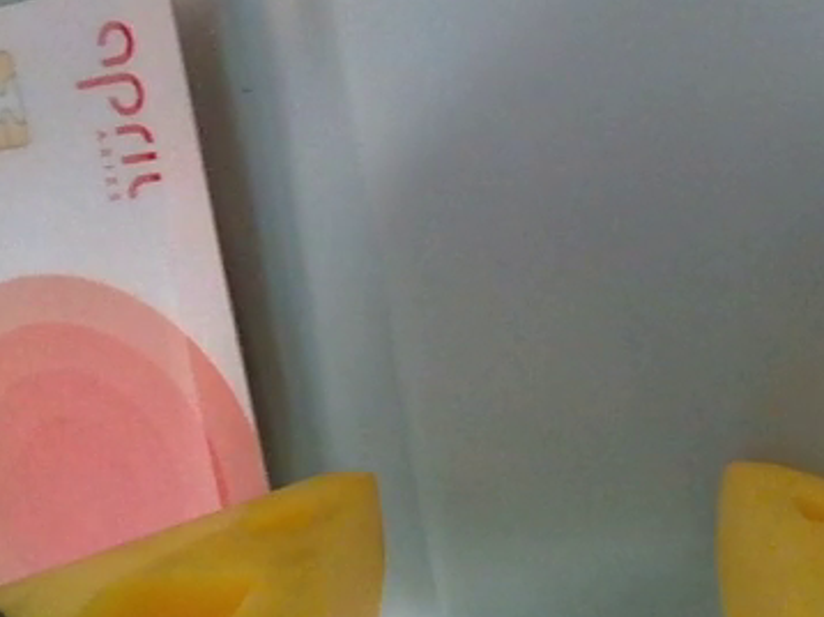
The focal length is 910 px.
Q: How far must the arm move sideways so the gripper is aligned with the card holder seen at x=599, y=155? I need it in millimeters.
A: right 5 millimeters
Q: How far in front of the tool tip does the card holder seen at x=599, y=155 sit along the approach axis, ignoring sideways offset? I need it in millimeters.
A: ~18 millimeters
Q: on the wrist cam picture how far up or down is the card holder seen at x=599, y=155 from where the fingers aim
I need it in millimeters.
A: up 33 millimeters
